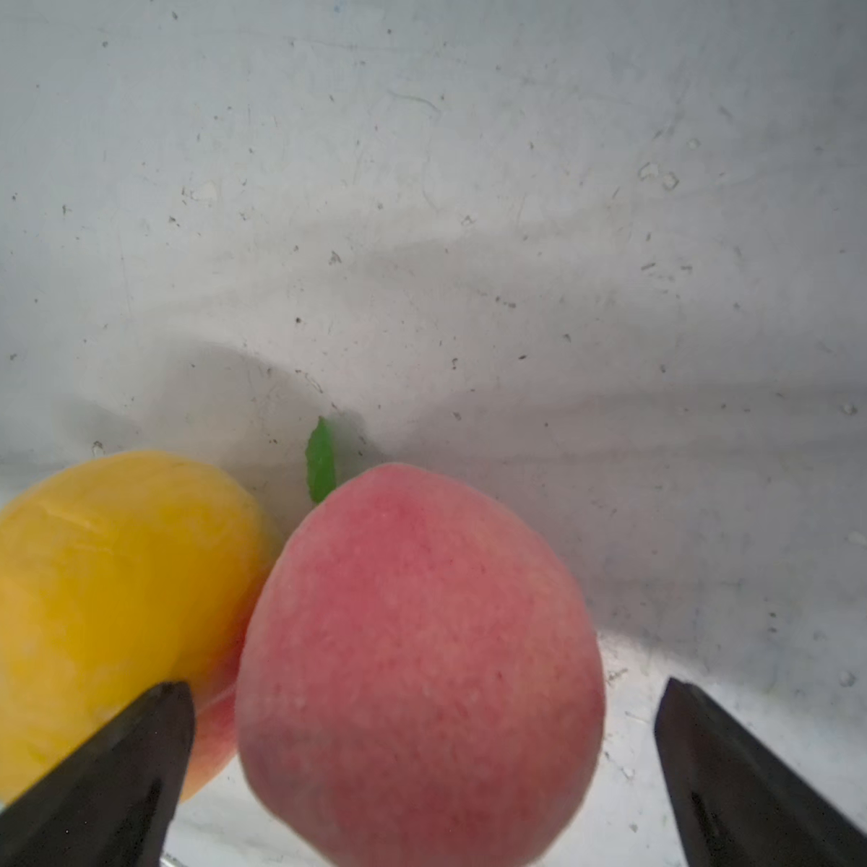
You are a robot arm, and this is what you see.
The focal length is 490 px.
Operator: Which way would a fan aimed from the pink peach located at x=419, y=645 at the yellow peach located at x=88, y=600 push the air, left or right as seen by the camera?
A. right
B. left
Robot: B
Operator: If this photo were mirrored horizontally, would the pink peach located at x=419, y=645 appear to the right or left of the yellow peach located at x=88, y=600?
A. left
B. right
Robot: A
